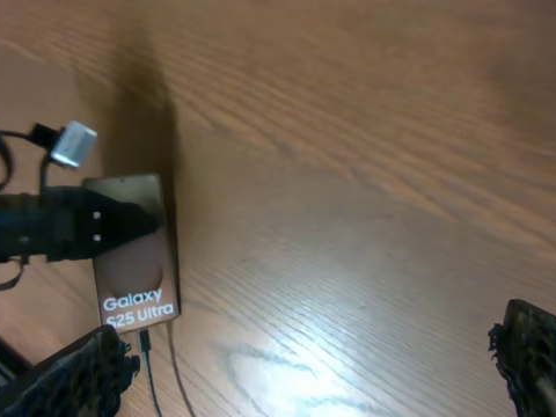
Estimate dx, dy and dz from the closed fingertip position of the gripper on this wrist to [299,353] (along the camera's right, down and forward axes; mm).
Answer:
(17, 108, 274)

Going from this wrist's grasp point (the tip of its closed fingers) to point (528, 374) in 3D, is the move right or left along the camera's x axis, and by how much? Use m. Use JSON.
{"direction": "right", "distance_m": 0.051}

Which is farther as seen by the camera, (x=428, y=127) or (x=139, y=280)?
(x=139, y=280)

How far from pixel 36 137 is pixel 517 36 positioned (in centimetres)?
43.6

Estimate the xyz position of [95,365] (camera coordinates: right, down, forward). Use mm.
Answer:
(-40, 35, 85)

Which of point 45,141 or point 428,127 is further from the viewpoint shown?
point 45,141

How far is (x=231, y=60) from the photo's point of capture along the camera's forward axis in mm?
414

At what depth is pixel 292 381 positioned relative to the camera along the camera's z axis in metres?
0.371

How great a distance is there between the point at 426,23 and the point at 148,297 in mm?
386

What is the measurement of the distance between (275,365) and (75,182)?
1.126ft

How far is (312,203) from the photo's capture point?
1.215 feet

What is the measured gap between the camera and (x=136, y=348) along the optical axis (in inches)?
17.66

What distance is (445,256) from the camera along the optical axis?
0.320 meters

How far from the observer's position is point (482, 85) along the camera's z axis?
31.3 centimetres

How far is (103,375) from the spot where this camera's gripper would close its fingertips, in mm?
45

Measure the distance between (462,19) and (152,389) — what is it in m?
0.499

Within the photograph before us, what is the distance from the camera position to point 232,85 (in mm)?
412

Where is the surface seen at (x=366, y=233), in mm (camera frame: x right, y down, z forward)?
(83, 23, 348)

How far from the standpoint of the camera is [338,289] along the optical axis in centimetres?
35.6

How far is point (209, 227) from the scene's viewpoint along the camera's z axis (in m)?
0.416

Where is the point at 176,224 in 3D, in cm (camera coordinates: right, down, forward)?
(-11.4, 1.8, 43.3)

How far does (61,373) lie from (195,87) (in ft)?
1.308

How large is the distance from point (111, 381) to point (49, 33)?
59.2cm

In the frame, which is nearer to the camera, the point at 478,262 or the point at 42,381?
the point at 42,381

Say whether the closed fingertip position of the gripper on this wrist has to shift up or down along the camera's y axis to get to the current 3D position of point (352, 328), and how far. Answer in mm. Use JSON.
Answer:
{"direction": "down", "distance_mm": 78}

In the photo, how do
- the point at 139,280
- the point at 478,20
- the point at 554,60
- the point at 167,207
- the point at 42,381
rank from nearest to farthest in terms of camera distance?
1. the point at 42,381
2. the point at 554,60
3. the point at 478,20
4. the point at 139,280
5. the point at 167,207

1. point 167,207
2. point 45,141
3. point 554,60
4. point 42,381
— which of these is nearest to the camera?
point 42,381
